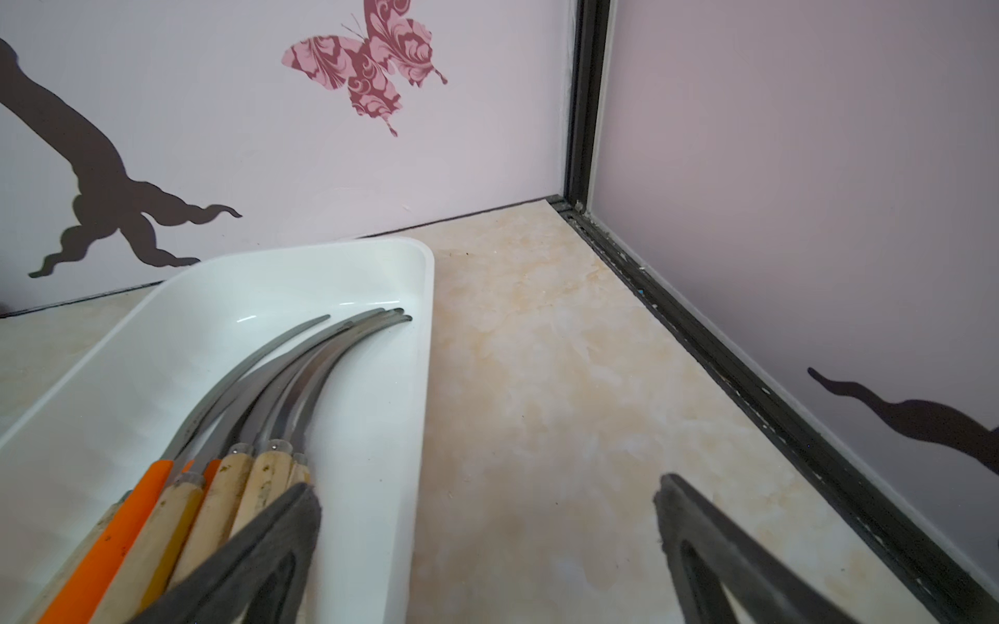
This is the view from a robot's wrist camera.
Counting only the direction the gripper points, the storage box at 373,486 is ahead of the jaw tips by 97 millimeters.
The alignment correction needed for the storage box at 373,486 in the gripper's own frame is 80 millimeters left and 122 millimeters down.
